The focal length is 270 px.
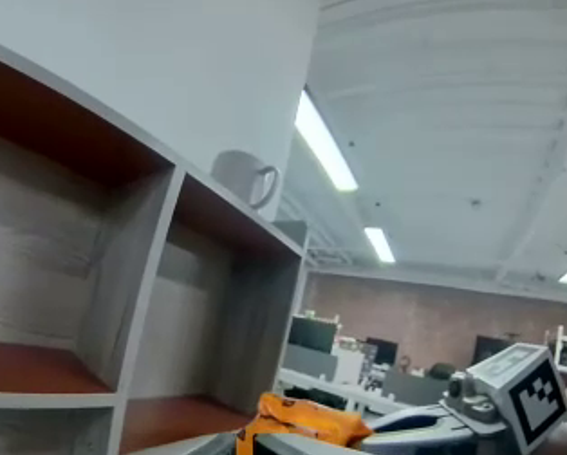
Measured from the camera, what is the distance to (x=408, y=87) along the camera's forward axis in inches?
74.66

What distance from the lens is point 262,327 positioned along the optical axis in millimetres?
416

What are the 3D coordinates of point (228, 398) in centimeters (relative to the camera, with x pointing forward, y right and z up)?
(38.7, -8.6, -28.1)

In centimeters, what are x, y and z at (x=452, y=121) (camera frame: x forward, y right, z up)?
(205.1, 130.1, 86.2)

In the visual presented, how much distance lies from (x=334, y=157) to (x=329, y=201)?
153.3cm

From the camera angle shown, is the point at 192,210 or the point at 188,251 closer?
the point at 192,210

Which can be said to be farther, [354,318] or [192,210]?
[354,318]

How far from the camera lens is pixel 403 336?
4.036 metres

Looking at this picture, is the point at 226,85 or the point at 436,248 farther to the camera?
the point at 436,248

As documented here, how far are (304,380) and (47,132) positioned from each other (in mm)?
2467

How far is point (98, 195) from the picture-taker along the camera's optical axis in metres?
0.286

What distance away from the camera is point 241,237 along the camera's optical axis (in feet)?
1.316

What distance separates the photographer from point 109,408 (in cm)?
16.0

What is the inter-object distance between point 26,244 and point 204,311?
28.3 centimetres

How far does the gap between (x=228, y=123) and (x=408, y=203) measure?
318.8 cm

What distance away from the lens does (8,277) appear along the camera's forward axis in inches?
7.49

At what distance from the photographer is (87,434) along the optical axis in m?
0.162

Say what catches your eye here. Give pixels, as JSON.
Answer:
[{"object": "pack", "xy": [307, 419]}]
